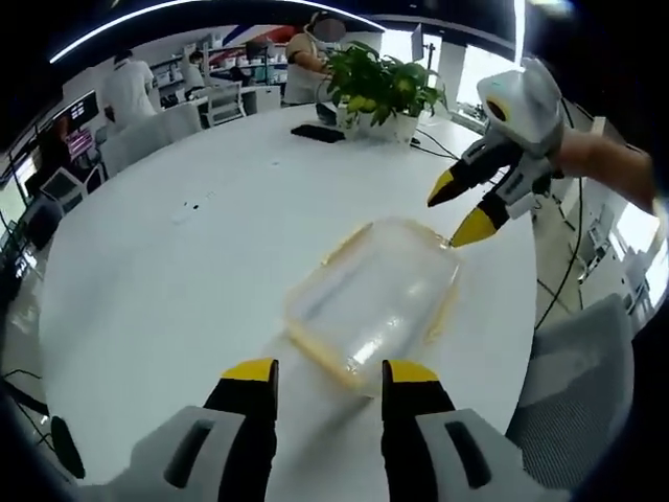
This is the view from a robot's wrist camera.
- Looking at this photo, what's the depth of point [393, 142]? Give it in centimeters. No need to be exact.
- 60 centimeters.
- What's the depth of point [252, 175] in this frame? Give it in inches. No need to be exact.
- 17 inches.
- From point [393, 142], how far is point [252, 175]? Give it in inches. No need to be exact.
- 17 inches.
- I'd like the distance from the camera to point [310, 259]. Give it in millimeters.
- 281 millimeters.
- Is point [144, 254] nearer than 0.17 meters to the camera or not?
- No.
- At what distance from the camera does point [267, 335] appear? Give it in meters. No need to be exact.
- 0.21 meters.
